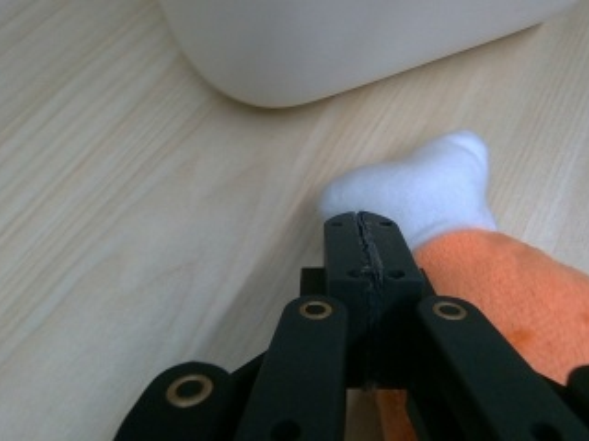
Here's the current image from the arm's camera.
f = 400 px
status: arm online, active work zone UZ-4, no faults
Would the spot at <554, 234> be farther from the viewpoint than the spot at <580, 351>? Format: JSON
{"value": true}
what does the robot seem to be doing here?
It seems to be moving in to pick up a soft orange and white item near a white container.
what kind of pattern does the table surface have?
light wood grain
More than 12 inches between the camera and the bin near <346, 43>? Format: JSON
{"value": false}
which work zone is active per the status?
UZ-4
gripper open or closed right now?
closed
